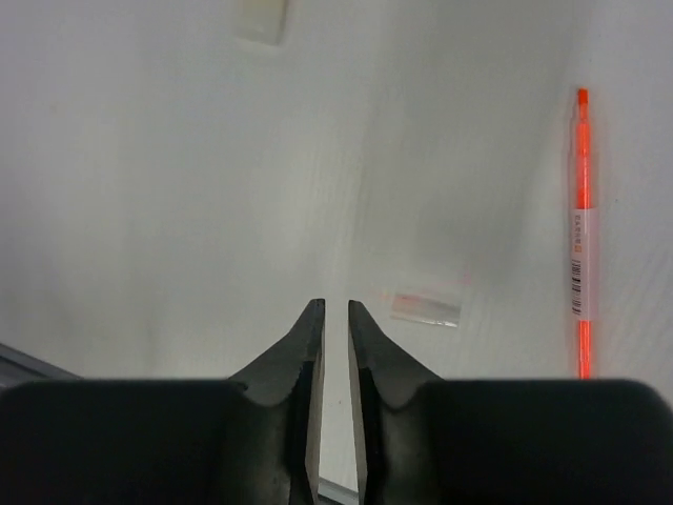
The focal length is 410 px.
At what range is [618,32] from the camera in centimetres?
14.9

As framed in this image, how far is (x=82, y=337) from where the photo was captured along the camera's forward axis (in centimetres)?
29.5

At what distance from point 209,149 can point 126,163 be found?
0.194 ft

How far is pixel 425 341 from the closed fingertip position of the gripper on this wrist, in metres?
0.078

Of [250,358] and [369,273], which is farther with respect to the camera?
[250,358]

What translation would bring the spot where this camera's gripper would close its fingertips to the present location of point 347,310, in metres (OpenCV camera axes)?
(0.005, 0.009, 0.069)

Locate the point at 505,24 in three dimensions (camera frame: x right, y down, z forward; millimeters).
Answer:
(64, -91, 160)

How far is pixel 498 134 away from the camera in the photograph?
0.171 m

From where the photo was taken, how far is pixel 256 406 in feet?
0.135

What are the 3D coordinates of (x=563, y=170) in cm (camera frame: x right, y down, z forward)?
(9.1, -3.5, 16.7)

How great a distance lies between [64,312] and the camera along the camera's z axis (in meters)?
0.293

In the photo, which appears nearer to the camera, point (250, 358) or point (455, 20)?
point (455, 20)

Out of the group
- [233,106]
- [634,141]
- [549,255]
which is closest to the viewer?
[634,141]

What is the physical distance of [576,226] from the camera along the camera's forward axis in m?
0.169

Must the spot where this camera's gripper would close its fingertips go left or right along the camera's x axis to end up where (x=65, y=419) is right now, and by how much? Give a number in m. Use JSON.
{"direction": "left", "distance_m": 0.020}

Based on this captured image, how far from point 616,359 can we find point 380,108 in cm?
15.3

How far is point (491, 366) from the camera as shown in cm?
20.0

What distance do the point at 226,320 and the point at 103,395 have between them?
22.0cm

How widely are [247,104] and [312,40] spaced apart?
0.146 feet

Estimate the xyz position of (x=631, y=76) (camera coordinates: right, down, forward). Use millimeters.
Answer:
(108, -67, 151)

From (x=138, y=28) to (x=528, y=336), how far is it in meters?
0.248

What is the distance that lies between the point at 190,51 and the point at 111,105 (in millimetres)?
62

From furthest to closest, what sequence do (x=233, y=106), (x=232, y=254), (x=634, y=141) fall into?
(x=232, y=254) > (x=233, y=106) > (x=634, y=141)

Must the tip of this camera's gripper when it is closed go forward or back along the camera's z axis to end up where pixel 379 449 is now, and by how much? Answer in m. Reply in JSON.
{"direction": "back", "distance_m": 0.095}

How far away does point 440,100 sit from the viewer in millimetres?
175

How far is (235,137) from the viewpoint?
211 millimetres
